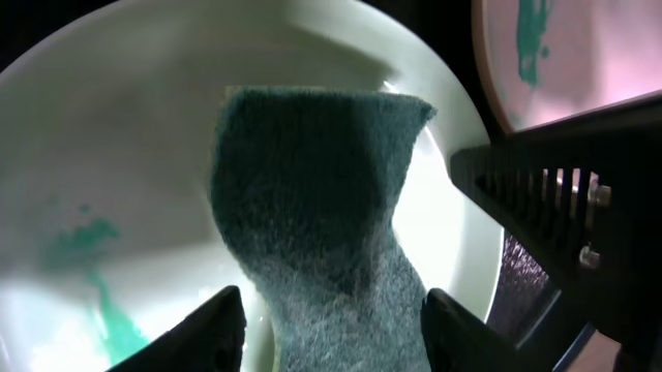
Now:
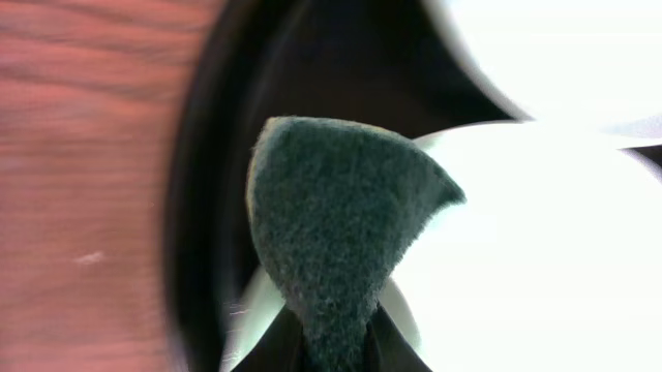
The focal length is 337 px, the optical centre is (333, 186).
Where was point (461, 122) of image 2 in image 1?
out of view
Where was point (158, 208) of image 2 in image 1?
out of view
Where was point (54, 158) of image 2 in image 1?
out of view
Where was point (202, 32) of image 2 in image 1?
out of view
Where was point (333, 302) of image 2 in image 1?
moved
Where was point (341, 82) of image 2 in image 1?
out of view
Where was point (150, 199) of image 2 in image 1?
out of view
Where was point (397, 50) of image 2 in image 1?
out of view
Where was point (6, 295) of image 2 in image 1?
out of view
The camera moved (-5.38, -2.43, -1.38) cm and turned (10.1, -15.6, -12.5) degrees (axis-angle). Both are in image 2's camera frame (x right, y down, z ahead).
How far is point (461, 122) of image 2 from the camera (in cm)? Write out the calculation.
Match in image 1: out of view, so can't triangulate
Estimated depth ≈ 13.0 cm
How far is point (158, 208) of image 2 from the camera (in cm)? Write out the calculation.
Match in image 1: out of view, so can't triangulate
Estimated depth ≈ 12.2 cm
